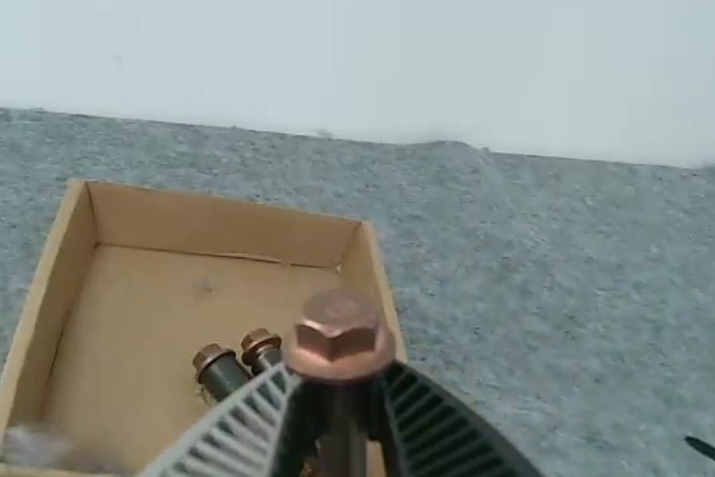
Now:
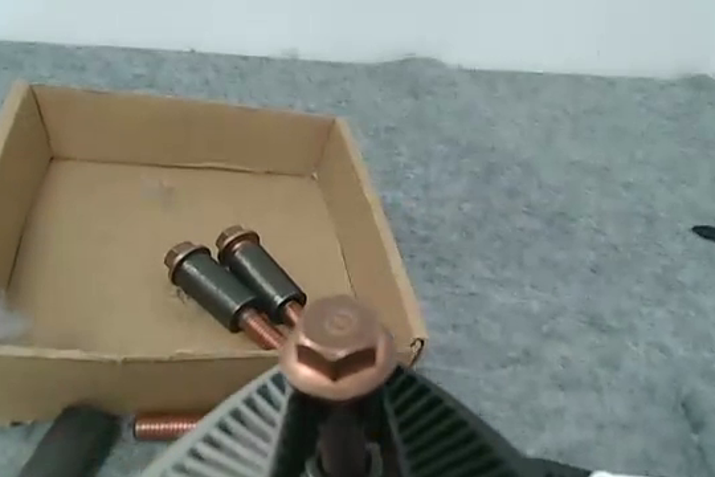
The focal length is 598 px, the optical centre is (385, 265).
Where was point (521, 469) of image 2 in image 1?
on the gripper
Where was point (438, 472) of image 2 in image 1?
on the gripper
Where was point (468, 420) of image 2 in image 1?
on the gripper
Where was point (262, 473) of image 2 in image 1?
on the gripper
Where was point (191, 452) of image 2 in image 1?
on the gripper
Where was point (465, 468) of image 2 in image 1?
on the gripper
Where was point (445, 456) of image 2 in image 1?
on the gripper
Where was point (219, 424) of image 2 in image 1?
on the gripper
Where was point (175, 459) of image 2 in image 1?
on the gripper
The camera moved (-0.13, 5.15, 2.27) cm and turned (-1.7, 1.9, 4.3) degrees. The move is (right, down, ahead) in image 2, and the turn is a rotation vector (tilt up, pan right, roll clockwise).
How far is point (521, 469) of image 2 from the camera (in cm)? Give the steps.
Match in image 1: it moves with the camera, so can't triangulate
Depth by eye ≈ 8.8 cm
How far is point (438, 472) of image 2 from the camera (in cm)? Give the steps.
Match in image 1: it moves with the camera, so can't triangulate
Depth by eye ≈ 9.0 cm
